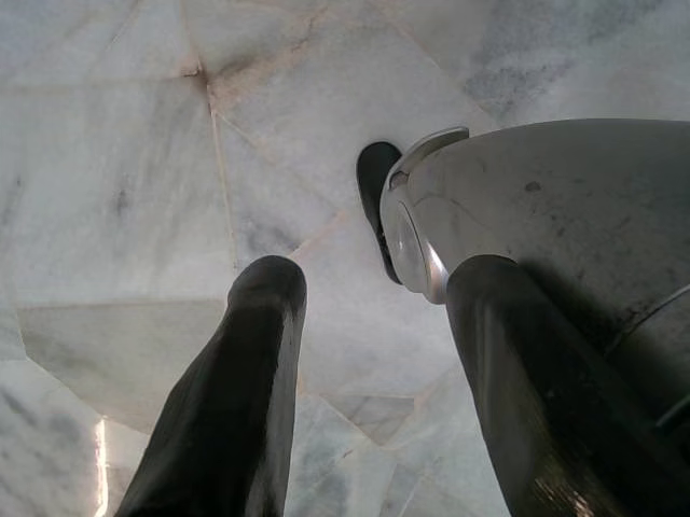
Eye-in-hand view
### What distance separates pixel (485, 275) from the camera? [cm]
I'd estimate 8.3 centimeters.

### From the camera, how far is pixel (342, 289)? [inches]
Around 23.9 inches.

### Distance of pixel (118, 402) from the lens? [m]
Somewhere near 0.681 meters.

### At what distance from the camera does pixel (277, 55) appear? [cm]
That's 54.5 centimeters.

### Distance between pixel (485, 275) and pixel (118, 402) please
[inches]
Around 29.3 inches, point to point.

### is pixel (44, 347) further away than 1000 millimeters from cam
No

